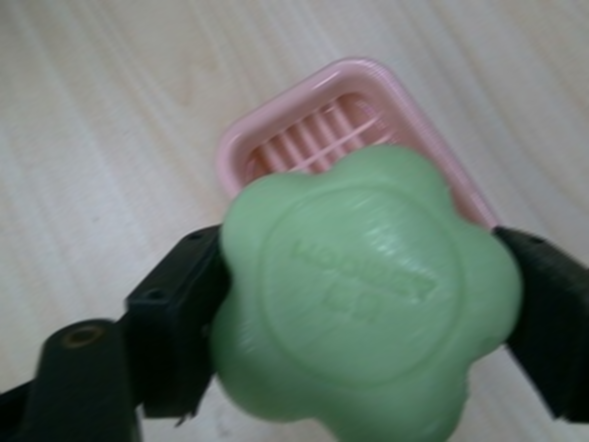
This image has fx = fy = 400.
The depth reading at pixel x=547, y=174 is 18 cm.
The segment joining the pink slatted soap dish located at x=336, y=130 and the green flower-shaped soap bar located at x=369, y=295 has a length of 12 cm.
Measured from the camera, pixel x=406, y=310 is 7 cm away.
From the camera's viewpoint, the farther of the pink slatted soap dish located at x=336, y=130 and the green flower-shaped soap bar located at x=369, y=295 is the pink slatted soap dish.
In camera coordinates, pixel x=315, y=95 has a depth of 17 cm.
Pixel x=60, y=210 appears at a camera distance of 20 cm.
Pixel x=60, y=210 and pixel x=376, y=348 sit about 19 cm from each other.
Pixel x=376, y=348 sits 7 cm from the camera.
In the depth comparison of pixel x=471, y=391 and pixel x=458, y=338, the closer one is pixel x=458, y=338.
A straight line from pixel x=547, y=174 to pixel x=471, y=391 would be 11 cm long.
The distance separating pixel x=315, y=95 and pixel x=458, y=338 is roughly 13 cm.
